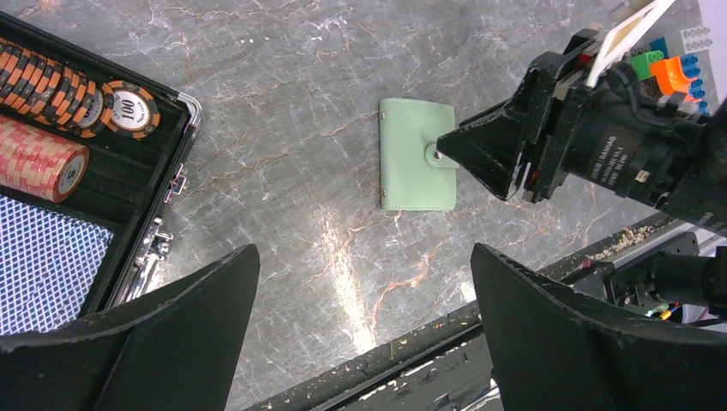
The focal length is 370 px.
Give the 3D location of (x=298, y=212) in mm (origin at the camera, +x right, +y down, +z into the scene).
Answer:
(-61, 5, 319)

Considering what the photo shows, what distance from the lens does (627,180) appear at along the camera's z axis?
0.696 feet

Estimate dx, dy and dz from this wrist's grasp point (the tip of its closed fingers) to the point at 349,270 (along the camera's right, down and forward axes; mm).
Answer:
(-16, 38, 185)

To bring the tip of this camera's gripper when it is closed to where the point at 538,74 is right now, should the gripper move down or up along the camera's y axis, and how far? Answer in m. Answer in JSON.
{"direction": "up", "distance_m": 0.093}

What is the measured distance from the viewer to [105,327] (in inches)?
2.77

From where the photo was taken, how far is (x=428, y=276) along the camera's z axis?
36.7 cm

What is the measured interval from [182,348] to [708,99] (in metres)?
0.794

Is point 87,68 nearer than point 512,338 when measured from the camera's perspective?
No

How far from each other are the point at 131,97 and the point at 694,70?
0.662 metres

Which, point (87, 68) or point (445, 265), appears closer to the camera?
point (87, 68)

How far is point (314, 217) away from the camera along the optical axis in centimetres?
32.4

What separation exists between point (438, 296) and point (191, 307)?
307mm

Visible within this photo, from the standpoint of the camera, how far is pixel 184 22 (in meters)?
0.290

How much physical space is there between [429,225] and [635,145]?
195mm

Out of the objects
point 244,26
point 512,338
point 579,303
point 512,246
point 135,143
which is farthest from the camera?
point 512,246

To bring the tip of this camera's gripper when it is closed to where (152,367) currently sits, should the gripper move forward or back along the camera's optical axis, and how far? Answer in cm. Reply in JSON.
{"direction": "back", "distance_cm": 7.4}

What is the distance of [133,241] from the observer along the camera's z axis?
9.36 inches

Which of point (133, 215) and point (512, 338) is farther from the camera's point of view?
point (133, 215)

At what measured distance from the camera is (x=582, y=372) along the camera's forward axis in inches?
2.88

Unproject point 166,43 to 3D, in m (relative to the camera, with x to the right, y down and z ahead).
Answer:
(-0.157, -0.127, 0.284)

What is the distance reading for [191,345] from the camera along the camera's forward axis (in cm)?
9.2

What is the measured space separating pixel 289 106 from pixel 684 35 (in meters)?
0.528

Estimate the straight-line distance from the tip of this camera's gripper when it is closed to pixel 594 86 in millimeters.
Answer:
164

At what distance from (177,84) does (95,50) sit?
5.6 centimetres

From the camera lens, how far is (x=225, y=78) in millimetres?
300

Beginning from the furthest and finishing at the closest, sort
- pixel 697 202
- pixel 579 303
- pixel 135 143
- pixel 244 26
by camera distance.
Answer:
pixel 244 26, pixel 135 143, pixel 697 202, pixel 579 303

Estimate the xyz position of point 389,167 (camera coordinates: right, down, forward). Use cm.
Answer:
(1.9, -3.7, 34.4)
